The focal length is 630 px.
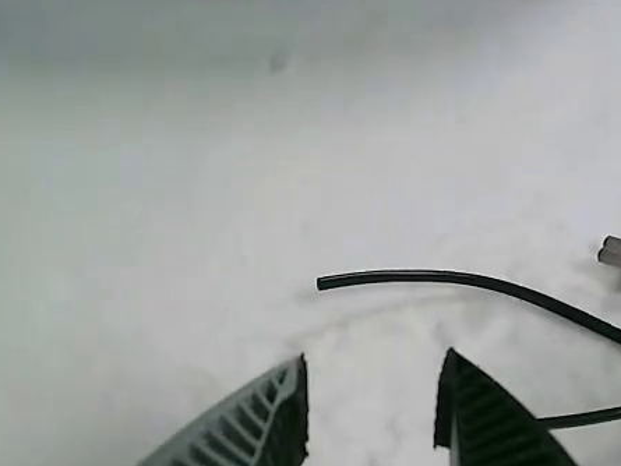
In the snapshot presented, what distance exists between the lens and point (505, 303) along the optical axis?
8.54 inches

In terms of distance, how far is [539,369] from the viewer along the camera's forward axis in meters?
0.202

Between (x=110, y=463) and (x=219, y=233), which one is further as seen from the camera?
(x=219, y=233)

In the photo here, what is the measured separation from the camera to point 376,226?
0.799 feet

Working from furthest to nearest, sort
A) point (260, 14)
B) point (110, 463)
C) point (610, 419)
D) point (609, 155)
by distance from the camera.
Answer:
point (260, 14), point (609, 155), point (110, 463), point (610, 419)

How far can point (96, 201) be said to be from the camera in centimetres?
27.7

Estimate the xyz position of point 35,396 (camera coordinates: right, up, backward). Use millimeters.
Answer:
(-99, -59, -231)

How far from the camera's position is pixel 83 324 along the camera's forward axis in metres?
0.244

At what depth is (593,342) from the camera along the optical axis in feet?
0.670

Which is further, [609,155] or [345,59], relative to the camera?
[345,59]

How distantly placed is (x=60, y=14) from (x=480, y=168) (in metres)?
0.245

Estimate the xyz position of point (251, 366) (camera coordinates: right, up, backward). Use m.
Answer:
(-0.020, -0.047, -0.221)

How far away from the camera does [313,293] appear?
233 mm

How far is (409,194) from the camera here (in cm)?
24.8

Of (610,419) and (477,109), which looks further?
(477,109)

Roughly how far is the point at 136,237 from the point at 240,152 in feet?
0.188

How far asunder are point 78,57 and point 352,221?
17.9cm

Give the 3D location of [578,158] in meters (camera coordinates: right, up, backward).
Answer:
(0.104, 0.029, -0.243)

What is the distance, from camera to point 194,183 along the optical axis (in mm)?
272

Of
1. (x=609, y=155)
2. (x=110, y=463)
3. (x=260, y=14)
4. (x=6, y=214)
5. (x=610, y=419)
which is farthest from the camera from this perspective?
(x=260, y=14)

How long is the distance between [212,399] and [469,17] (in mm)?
205

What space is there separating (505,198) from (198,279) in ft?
0.398

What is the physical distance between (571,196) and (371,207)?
2.94 inches
